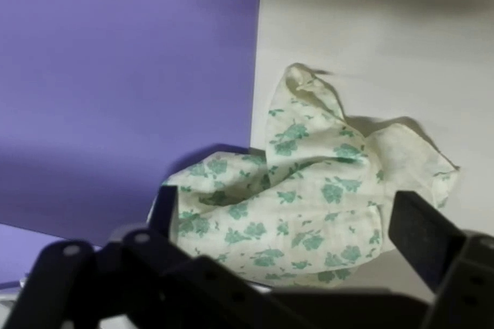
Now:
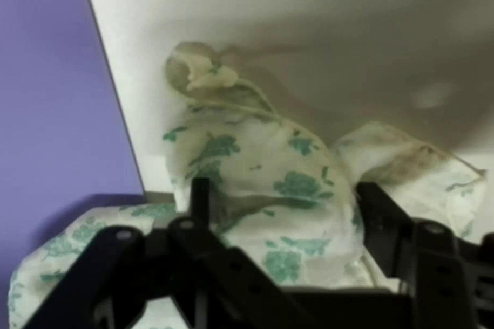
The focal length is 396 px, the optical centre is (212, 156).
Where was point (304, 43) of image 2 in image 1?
[365, 72]
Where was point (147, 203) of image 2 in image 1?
[250, 154]
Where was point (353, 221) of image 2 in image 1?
[377, 175]
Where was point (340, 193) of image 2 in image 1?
[372, 158]
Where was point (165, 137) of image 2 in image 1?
[269, 112]
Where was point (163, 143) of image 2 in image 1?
[268, 116]
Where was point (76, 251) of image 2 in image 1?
[205, 174]
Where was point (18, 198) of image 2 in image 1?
[172, 138]
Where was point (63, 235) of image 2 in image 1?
[201, 163]
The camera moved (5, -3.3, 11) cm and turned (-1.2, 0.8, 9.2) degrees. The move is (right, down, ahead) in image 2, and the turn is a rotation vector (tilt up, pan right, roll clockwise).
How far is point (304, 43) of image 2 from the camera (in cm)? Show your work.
Match in image 1: (365, 72)
Lens distortion: small
With the camera's turn undone = (365, 72) rotated by (1.2, -0.8, -9.2) degrees = (343, 41)
Shift in x = 343 - 304 = 39 px
Pixels from centre = 343 - 212 = 131 px
Depth = (focal length · move right - pixels from centre · move ahead) / shift = (396 · 5 - 131 · 11) / 39 = (1980 - 1441) / 39 = 539 / 39 = 13.8 cm
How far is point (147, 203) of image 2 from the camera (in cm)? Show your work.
Match in image 1: (250, 154)
Lens distortion: small
With the camera's turn undone = (250, 154) rotated by (1.2, -0.8, -9.2) degrees = (243, 140)
Shift in x = 243 - 147 = 96 px
Pixels from centre = 243 - 212 = 31 px
Depth = (focal length · move right - pixels from centre · move ahead) / shift = (396 · 5 - 31 · 11) / 96 = (1980 - 341) / 96 = 1639 / 96 = 17.1 cm
